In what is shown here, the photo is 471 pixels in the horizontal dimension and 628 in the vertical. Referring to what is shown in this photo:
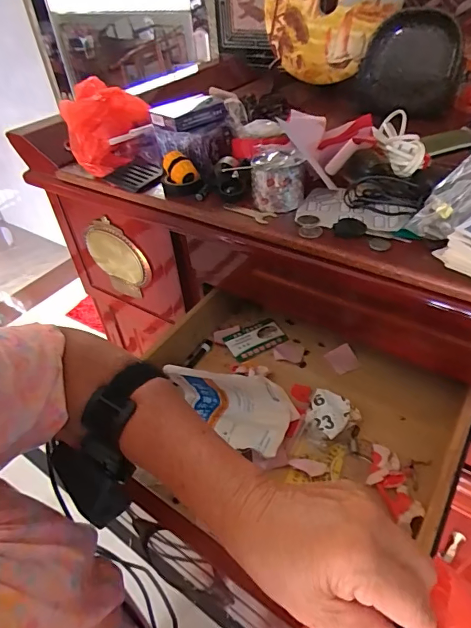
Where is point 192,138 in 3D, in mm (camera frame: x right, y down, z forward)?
(-56, -227, 526)

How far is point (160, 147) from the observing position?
0.557 m

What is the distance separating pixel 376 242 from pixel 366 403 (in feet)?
0.770

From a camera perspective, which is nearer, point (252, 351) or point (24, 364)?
point (24, 364)

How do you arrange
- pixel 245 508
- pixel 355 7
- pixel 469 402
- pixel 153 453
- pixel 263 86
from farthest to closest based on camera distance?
pixel 263 86 > pixel 355 7 > pixel 469 402 > pixel 153 453 > pixel 245 508

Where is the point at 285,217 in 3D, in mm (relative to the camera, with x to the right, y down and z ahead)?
(57, -109, 466)

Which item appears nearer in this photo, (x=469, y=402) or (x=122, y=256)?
(x=469, y=402)

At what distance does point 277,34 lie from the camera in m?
0.768

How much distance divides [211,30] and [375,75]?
68.1 centimetres

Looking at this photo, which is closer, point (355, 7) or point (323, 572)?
point (323, 572)

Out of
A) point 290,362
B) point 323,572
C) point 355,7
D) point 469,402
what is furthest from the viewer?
point 355,7

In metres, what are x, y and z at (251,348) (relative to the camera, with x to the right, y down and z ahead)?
(0.024, 0.052, 0.626)

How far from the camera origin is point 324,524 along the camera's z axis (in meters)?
0.218

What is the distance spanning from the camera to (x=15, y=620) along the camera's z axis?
0.769 ft

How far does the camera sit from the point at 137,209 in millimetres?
563

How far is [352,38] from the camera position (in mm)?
699

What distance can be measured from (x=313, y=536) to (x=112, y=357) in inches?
7.77

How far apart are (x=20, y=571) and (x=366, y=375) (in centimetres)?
45.1

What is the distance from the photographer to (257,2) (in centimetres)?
88.7

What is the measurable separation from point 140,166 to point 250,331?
29.2cm

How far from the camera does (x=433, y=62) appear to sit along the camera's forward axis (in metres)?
0.615

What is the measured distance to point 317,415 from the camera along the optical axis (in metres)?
0.500

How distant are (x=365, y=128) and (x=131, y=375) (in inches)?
16.02
